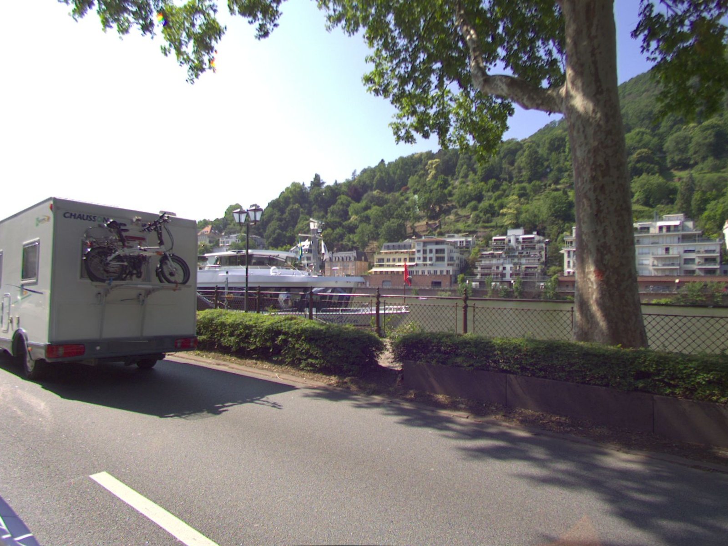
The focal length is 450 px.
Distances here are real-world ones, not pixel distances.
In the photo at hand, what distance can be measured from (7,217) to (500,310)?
9391 millimetres

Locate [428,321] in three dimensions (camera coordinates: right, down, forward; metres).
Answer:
(1.55, 1.15, 11.12)

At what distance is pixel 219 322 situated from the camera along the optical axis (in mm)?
7135

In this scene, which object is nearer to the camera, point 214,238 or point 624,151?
point 624,151

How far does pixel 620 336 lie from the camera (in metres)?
6.26

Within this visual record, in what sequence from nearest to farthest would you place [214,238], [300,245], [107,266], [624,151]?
[107,266]
[624,151]
[214,238]
[300,245]

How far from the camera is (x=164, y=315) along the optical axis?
639 centimetres

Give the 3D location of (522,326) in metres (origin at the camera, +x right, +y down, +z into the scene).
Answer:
(3.31, 1.11, 9.69)

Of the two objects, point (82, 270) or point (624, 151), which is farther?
point (624, 151)

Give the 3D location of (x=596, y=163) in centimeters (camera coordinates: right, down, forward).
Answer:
(319, -147, 639)

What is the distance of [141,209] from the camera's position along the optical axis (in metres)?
6.25

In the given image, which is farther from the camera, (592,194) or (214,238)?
(214,238)

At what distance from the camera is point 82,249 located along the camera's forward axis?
560cm

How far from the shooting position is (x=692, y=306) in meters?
7.88

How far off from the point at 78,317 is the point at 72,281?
0.45 metres

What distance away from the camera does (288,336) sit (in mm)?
8032

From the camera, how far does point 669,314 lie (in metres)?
8.05

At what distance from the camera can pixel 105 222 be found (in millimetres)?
5822

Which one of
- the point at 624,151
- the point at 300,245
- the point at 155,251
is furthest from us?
the point at 300,245

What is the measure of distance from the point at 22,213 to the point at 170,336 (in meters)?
3.14

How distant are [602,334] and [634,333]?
1.23 feet

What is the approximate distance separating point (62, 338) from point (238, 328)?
359 cm

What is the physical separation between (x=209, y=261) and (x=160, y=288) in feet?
3.92
